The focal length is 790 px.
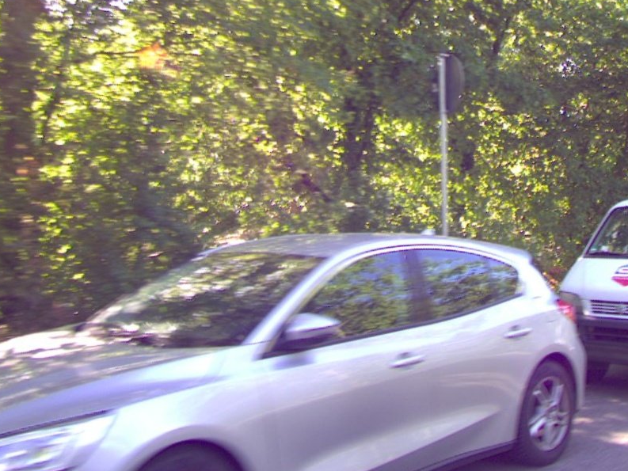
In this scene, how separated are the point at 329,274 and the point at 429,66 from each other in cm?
492

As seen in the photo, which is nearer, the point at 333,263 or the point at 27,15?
the point at 333,263

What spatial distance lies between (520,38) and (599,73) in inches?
90.3

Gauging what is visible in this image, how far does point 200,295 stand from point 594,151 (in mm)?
10178

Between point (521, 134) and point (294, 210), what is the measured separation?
4009 millimetres

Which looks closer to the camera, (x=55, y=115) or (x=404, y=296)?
(x=404, y=296)

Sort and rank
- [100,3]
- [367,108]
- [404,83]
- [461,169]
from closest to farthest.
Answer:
[100,3]
[404,83]
[367,108]
[461,169]

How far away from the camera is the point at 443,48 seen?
923 cm

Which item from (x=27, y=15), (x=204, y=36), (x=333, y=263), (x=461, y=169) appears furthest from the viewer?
(x=461, y=169)

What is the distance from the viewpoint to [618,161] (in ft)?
41.9

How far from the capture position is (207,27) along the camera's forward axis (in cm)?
665

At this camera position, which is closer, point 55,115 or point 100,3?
point 100,3

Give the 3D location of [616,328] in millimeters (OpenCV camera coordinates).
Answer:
(2617, 771, 6716)

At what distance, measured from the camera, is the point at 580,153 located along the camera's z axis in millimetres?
11977

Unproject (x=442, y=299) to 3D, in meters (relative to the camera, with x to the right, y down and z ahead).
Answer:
(0.84, 0.40, 5.11)

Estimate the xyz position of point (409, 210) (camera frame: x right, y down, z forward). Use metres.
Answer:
(1.15, -0.29, 9.43)

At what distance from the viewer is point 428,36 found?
9401mm

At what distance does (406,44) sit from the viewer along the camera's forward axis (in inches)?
344

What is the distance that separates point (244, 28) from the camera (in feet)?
22.3

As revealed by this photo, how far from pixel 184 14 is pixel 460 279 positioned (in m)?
2.83

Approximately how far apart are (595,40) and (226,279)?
798 centimetres

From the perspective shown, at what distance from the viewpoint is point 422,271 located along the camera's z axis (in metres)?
4.40

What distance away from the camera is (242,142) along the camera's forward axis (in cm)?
1082
